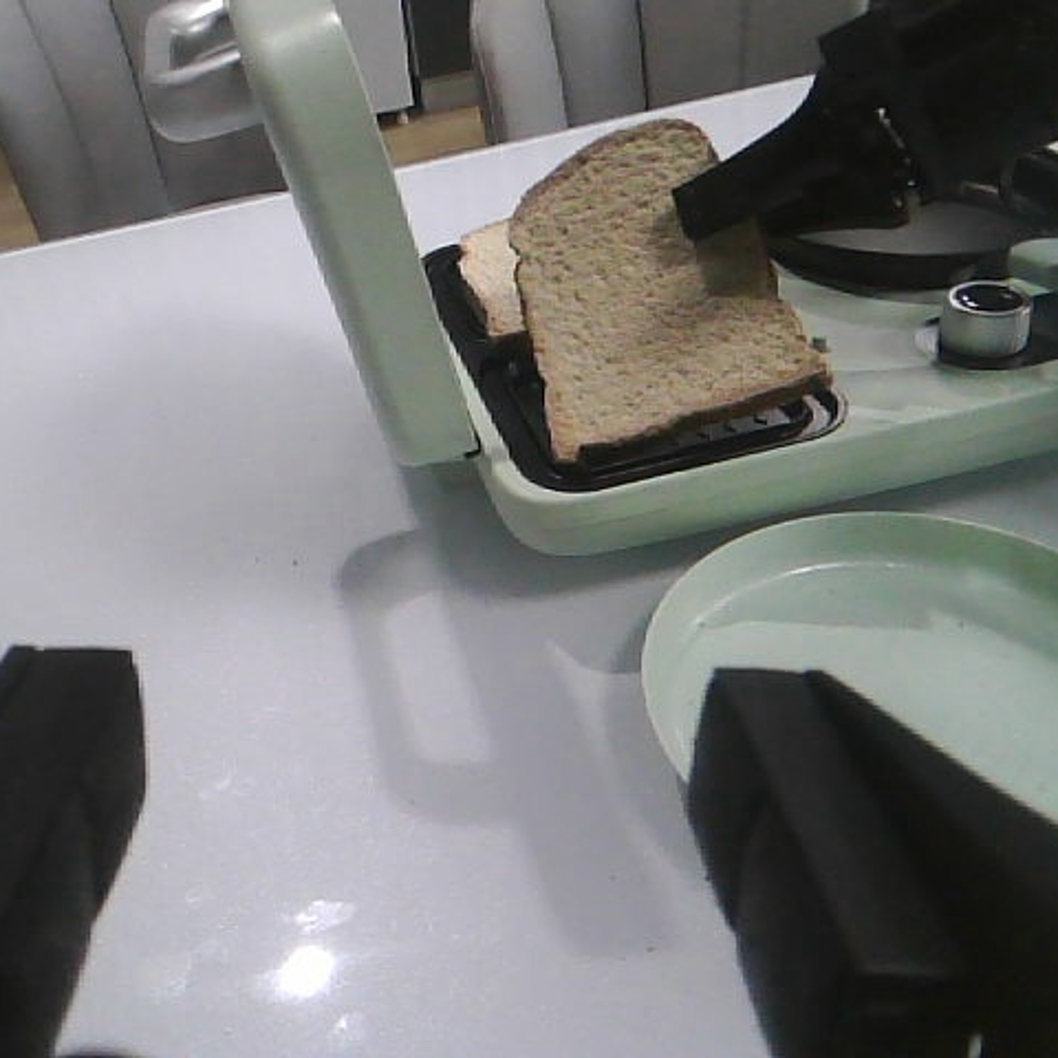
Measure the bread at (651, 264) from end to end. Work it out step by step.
Actual size ≈ 13.1 cm
Edge pixels: (616, 133), (694, 425)
Apparent size = sqrt((694 - 616)^2 + (425 - 133)^2) = 302 px
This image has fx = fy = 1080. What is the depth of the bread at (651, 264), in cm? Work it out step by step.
Distance = focal length * actual size / apparent size = 1080 * 13.1 / 302 = 46.8 cm
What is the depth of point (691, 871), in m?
0.347
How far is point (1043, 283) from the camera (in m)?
0.441
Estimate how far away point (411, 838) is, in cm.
37.3
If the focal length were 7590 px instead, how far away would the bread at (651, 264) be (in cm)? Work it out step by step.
Distance = focal length * actual size / apparent size = 7590 * 13.1 / 302 = 329.2 cm
